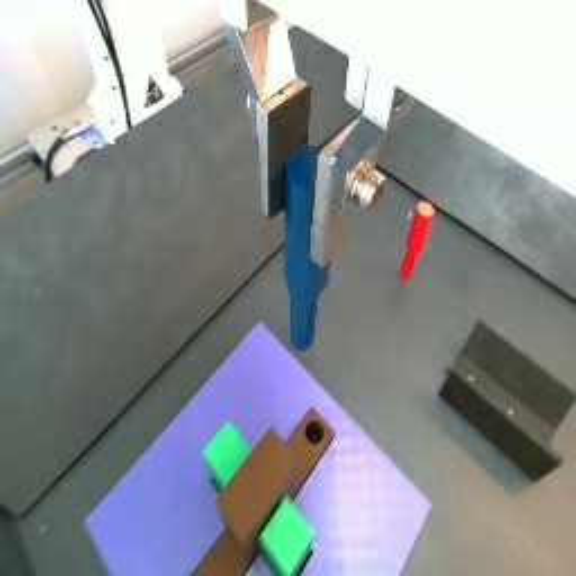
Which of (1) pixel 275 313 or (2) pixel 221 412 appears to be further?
(1) pixel 275 313

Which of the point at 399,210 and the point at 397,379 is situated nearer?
the point at 397,379

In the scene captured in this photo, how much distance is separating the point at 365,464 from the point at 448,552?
115 mm

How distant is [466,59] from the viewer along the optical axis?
6.2cm

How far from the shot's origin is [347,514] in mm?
325

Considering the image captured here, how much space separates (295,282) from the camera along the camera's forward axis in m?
0.176

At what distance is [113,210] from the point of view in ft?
1.357

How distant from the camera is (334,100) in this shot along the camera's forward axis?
1.995 ft

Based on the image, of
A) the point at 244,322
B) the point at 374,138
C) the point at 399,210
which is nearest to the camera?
the point at 374,138

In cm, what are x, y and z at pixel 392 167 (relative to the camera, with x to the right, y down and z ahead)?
(20.1, -16.7, 63.5)

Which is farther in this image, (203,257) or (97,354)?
(203,257)

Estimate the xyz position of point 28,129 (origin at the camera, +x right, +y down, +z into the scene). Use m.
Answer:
(-0.496, -0.237, 0.684)

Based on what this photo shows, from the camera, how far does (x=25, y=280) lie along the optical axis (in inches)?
14.45

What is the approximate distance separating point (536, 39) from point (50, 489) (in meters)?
0.484

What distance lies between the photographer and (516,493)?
384 millimetres

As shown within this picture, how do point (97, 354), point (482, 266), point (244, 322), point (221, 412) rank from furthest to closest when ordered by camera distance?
point (482, 266), point (244, 322), point (97, 354), point (221, 412)

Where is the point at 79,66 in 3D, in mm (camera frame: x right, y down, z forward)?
(-412, -345, 714)

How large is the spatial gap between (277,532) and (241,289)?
0.291 m

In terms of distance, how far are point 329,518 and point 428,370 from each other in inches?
8.41

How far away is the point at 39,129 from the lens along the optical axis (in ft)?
2.240

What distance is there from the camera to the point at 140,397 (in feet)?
1.436

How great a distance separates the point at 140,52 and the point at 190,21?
1.440 ft

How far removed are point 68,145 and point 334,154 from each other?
0.674 metres
